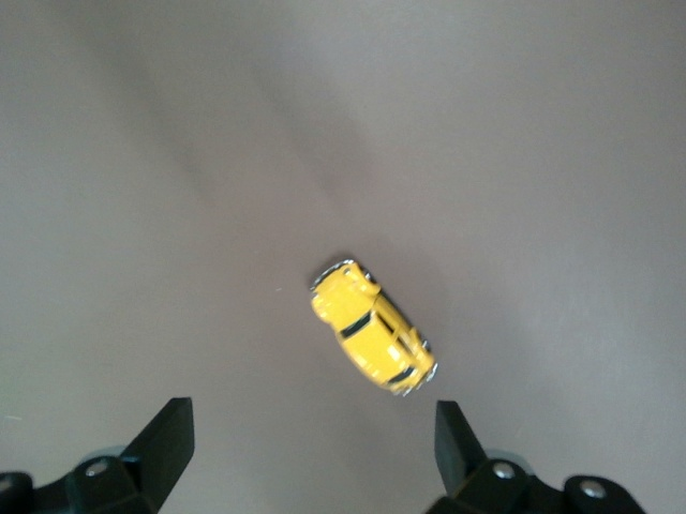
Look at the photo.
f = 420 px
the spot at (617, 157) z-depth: 26.1 cm.
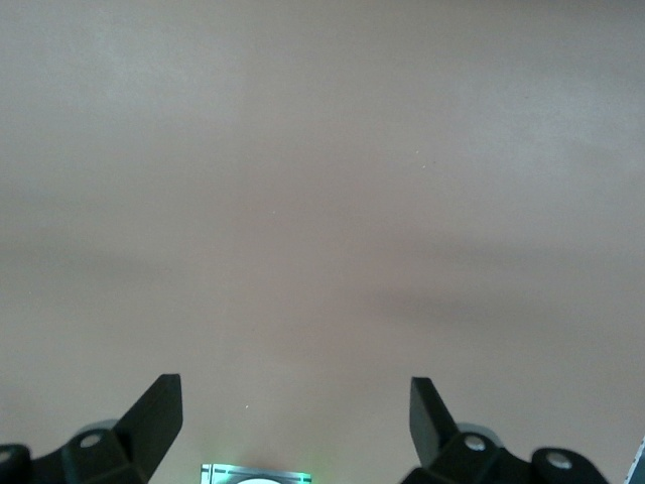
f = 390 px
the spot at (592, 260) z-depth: 59.1 cm.
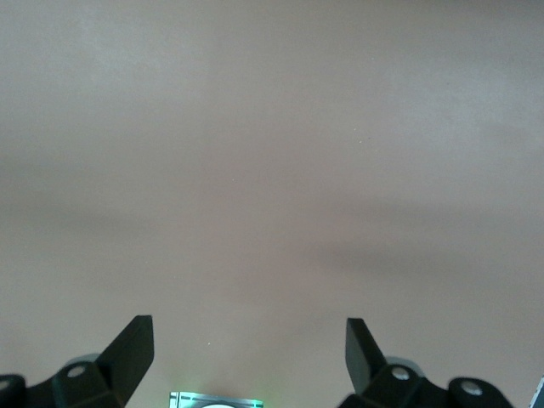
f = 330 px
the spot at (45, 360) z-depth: 65.4 cm.
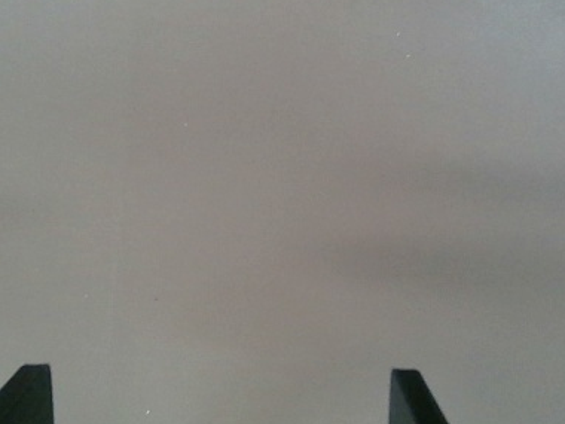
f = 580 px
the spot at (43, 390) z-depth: 14.7 cm.
